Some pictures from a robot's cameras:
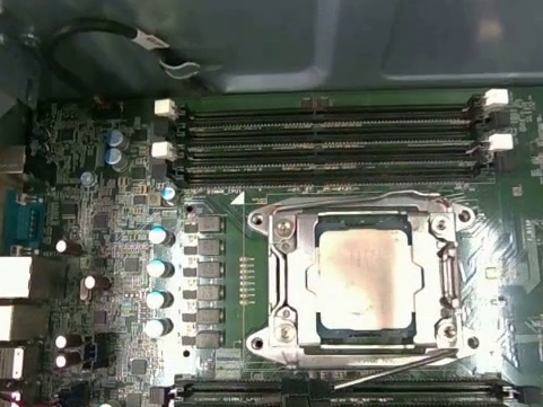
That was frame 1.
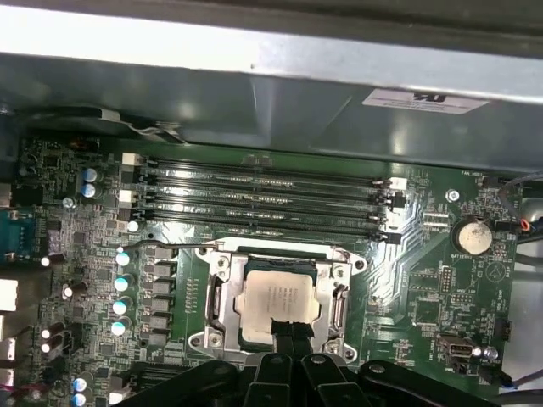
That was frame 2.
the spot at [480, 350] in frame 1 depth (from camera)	190 mm
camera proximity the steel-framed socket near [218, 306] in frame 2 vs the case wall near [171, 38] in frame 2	the case wall
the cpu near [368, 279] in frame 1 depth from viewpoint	193 mm
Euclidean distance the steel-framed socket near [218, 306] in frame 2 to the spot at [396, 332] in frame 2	110 mm
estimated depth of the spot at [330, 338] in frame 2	202 mm
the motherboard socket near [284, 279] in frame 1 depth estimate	199 mm
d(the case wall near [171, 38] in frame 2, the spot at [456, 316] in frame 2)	224 mm
